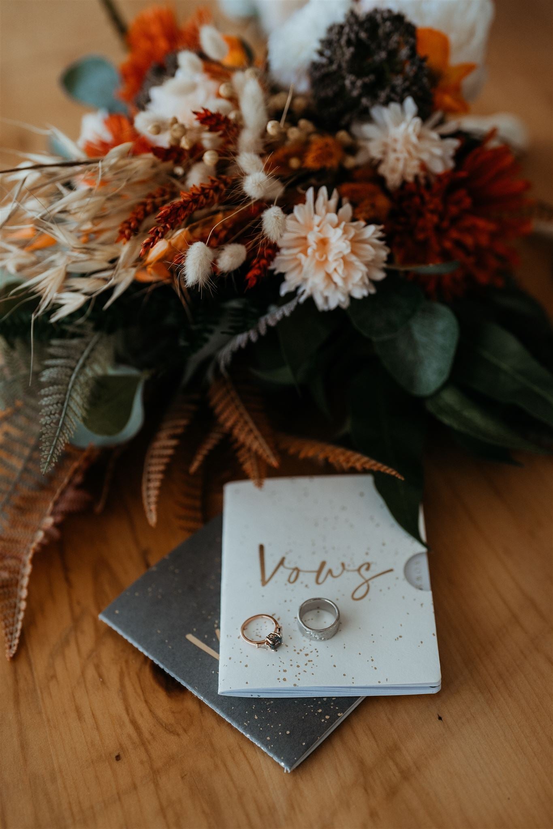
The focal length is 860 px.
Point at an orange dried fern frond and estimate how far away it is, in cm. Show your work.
Location: (165, 451)
Endpoints: (148, 522), (185, 394)
Apparent size = √((185 − 148)² + (522 − 394)²) = 133 px
Actual size ≈ 7.6 cm
Distance = focal length × actual size ÷ apparent size = 860 × 7.6 ÷ 133 = 49.1 cm
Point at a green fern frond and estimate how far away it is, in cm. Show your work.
Location: (69, 386)
Endpoints: (43, 471), (90, 328)
Apparent size = √((90 − 43)² + (471 − 328)²) = 151 px
Actual size ≈ 8.0 cm
Distance = focal length × actual size ÷ apparent size = 860 × 8.0 ÷ 151 = 45.6 cm
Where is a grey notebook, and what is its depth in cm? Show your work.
Location: (194, 647)
Endpoints: (144, 573), (308, 752)
Apparent size = √((308 − 144)² + (752 − 573)²) = 243 px
Actual size ≈ 12.6 cm
Distance = focal length × actual size ÷ apparent size = 860 × 12.6 ÷ 243 = 44.6 cm
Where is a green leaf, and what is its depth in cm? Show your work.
Location: (391, 442)
Endpoints: (370, 369), (418, 540)
Apparent size = √((418 − 370)² + (540 − 369)²) = 178 px
Actual size ≈ 10.0 cm
Distance = focal length × actual size ÷ apparent size = 860 × 10.0 ÷ 178 = 48.3 cm
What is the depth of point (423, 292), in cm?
49.8
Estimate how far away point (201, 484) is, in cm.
51.1
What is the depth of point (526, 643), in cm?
44.0
